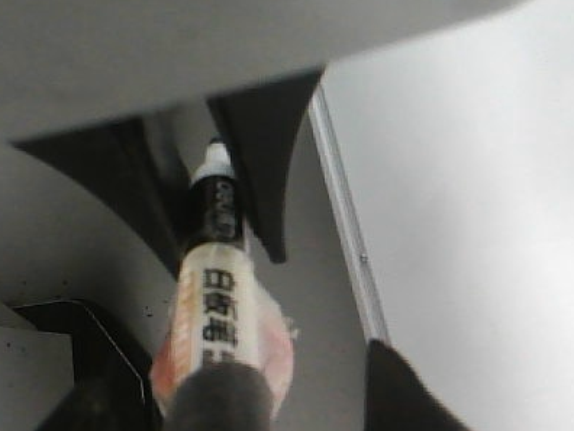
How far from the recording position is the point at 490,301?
356 millimetres

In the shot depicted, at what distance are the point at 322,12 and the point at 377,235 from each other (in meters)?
0.366

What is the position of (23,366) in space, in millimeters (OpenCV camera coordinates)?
(-288, 165, 762)

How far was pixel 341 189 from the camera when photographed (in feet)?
1.474

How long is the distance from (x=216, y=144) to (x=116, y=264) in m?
0.990

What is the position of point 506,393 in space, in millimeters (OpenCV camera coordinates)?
(103, 84, 346)

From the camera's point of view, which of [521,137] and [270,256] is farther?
[521,137]

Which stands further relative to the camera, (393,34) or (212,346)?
(212,346)

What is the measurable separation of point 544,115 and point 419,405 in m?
0.267

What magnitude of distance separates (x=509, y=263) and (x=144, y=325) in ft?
2.782

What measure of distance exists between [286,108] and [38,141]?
49 millimetres

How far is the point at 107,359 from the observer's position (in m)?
0.970

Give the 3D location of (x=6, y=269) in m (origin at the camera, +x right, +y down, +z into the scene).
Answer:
(-0.450, 0.086, 1.117)

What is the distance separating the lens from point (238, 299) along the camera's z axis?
141 millimetres

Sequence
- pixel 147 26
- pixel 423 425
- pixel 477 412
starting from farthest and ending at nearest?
pixel 477 412 → pixel 423 425 → pixel 147 26

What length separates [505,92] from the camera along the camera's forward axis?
14.03 inches

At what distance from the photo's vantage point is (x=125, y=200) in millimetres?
155

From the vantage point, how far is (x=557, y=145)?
332mm

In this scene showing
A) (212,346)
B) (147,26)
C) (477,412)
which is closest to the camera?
(147,26)

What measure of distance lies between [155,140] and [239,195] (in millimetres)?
26

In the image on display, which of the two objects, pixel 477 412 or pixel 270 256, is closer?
pixel 270 256

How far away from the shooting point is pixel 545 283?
0.332 m

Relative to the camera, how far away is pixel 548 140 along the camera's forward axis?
336 mm
